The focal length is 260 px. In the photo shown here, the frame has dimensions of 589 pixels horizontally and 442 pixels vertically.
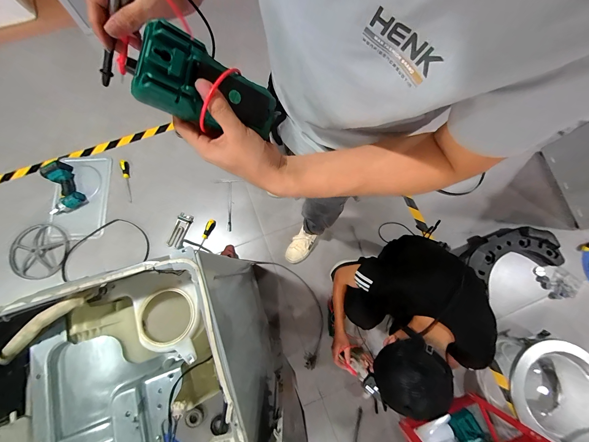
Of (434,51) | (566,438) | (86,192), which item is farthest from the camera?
(86,192)

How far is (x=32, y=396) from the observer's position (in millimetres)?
481

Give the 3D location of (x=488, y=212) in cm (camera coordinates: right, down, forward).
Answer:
(103.2, -4.5, 136.5)

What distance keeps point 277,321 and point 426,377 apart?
2.543 feet

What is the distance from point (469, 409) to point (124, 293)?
4.481 ft

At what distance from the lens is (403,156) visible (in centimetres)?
30.0

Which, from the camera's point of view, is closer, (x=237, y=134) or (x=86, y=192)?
(x=237, y=134)

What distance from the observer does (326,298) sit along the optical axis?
4.098 feet

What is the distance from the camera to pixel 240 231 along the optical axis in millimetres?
1333

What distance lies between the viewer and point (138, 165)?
4.550ft

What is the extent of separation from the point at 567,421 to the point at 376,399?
0.770m

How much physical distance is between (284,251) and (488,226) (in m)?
1.079

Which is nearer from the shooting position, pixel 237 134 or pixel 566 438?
pixel 237 134

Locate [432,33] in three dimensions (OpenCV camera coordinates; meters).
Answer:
(0.089, -0.121, 0.166)

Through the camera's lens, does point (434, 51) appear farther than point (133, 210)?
No

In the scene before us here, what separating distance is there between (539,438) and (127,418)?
1151 mm

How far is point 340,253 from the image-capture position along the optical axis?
4.261ft

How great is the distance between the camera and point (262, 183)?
283mm

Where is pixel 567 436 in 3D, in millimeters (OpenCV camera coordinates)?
(1079, 851, 1010)

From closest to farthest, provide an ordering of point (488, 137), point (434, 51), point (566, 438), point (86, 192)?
point (434, 51) → point (488, 137) → point (566, 438) → point (86, 192)

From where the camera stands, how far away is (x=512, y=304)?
128.4cm

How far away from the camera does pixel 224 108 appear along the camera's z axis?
24.5 centimetres

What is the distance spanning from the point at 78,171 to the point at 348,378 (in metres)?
1.696
